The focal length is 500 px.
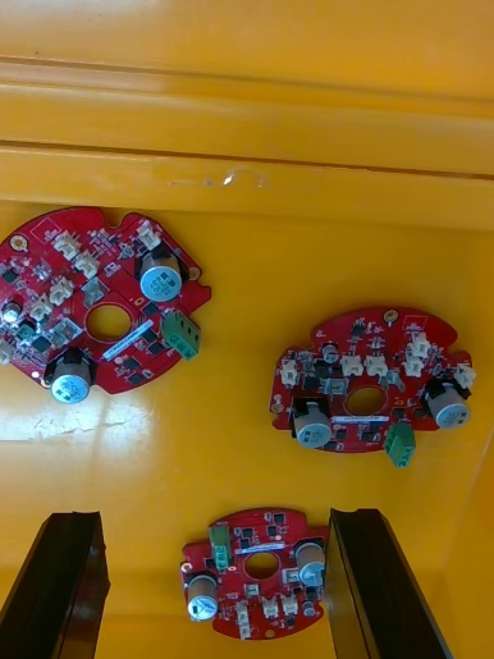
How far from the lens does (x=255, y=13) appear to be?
172mm

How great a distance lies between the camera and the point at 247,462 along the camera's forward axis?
0.267 meters

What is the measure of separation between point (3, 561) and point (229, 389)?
17.0 centimetres

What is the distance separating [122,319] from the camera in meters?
0.218

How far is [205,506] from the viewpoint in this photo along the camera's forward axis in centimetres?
27.9

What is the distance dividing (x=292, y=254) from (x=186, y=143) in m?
0.093

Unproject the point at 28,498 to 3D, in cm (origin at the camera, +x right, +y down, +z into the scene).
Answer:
(-11.5, 8.9, 26.5)

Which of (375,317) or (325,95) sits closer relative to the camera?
(325,95)

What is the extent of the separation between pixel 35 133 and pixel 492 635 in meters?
0.317

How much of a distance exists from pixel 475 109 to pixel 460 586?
26.2 centimetres

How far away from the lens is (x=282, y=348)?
23.6 cm

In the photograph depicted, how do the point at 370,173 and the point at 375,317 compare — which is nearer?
the point at 370,173

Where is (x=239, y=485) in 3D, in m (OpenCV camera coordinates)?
(-0.004, 0.083, 0.274)

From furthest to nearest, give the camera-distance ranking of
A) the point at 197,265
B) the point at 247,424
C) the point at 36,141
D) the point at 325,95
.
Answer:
1. the point at 247,424
2. the point at 197,265
3. the point at 325,95
4. the point at 36,141

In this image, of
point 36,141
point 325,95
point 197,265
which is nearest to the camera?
point 36,141

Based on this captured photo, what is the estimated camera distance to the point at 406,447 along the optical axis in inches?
9.81

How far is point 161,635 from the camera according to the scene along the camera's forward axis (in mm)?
312

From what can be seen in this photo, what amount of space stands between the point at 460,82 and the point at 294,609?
11.13 inches

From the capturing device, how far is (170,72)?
0.583ft

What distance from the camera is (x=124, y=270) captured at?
0.202 meters

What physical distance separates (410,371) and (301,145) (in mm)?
131

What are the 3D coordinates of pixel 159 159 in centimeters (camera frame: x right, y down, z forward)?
(-2.4, -4.6, 13.1)

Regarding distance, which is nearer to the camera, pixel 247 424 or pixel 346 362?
pixel 346 362
